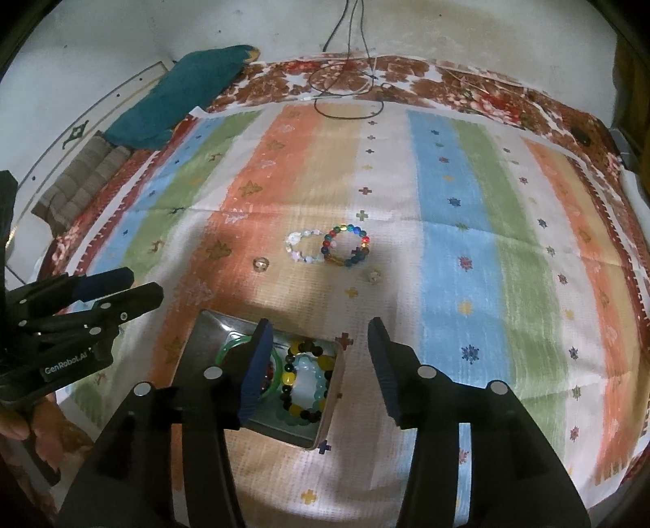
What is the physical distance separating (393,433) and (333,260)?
209 mm

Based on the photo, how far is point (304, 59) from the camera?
70.9 centimetres

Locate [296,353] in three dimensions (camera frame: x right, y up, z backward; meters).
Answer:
(-0.026, -0.082, -0.223)

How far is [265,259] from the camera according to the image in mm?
318

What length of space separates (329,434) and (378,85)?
2.689 ft

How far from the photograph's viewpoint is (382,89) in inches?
22.91

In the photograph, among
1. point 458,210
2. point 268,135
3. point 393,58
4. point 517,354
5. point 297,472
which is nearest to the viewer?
point 297,472

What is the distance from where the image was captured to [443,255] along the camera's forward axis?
0.958 feet

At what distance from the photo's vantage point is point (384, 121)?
482 millimetres

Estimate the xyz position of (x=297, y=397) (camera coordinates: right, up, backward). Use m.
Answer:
(-0.027, -0.131, -0.223)

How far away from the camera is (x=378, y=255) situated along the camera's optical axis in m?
0.30

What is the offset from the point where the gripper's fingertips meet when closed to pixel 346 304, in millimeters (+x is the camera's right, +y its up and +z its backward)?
(24, -6, -147)

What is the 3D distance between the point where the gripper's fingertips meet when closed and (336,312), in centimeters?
14.5

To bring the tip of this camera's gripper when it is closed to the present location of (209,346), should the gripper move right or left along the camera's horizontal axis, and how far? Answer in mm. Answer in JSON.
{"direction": "left", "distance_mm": 120}

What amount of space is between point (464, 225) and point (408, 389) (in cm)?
31.4

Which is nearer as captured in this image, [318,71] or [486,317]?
[486,317]

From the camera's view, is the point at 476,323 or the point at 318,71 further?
the point at 318,71

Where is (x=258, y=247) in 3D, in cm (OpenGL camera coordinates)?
(-8.9, 2.6, -33.0)

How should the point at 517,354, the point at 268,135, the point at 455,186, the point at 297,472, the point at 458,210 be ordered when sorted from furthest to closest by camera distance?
the point at 268,135 → the point at 455,186 → the point at 458,210 → the point at 517,354 → the point at 297,472

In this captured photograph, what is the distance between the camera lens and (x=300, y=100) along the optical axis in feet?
1.90

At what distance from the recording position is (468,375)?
0.21m

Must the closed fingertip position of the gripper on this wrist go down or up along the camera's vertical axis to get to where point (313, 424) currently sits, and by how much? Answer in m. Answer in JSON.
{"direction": "down", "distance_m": 0.118}

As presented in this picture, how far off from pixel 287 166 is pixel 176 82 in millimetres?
670

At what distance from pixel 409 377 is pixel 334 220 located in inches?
11.23

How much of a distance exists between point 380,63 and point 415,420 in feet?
3.13

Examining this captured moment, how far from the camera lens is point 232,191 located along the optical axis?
0.40m

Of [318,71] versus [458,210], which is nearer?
[458,210]
